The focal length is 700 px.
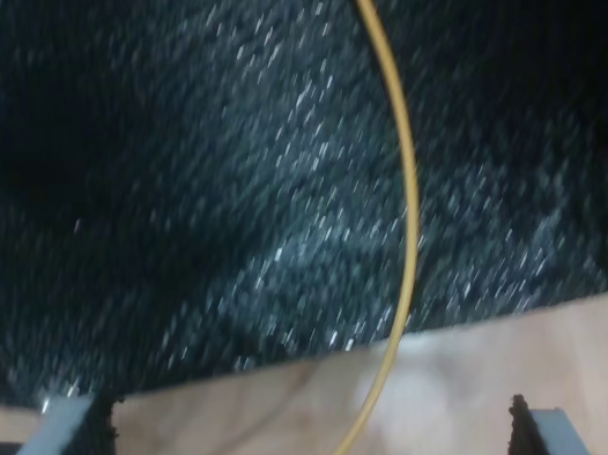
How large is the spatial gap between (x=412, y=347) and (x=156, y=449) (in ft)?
0.489

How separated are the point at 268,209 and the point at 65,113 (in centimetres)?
12.8

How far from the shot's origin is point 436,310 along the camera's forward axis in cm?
38.6

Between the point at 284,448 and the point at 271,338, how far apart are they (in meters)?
0.059

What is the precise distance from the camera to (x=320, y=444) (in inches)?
14.97

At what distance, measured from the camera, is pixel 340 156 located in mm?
399

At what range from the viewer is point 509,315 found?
0.388 metres

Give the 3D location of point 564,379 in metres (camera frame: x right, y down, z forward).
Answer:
(0.143, 0.083, 0.384)

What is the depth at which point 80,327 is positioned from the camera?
386mm

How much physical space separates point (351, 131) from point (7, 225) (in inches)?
7.82

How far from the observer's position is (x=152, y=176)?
0.398 meters

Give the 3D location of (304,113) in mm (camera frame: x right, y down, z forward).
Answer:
(0, -65, 403)

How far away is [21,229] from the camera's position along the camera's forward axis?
0.394m

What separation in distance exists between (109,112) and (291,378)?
0.596 ft

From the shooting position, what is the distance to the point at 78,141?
40.1 cm

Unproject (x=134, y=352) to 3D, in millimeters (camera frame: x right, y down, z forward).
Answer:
(-92, 68, 384)

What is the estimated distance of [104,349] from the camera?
38.4cm

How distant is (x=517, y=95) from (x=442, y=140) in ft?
0.166
